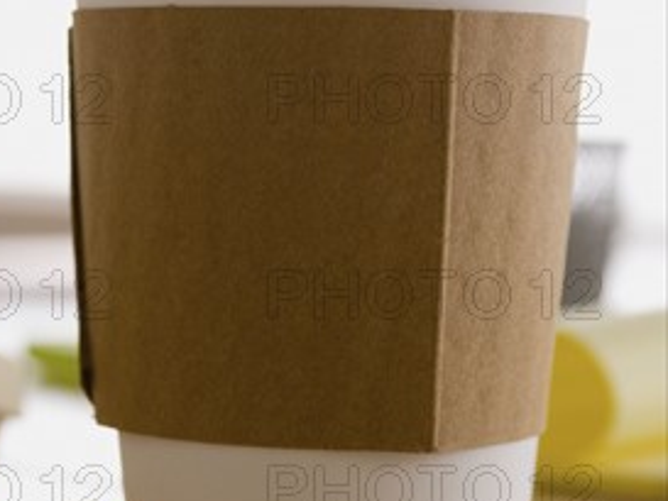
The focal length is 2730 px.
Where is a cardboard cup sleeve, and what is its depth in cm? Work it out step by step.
Location: (324, 223)
Edges: (74, 223), (564, 218)
Span in the image = √((564 - 74)² + (223 - 218)²) = 490 px
Real span ≈ 7.7 cm
Depth = focal length · real span / span in the image = 2730 · 7.7 / 490 = 42.9 cm
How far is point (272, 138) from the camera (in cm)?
42.6
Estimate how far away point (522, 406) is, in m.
0.445
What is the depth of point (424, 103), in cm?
42.3
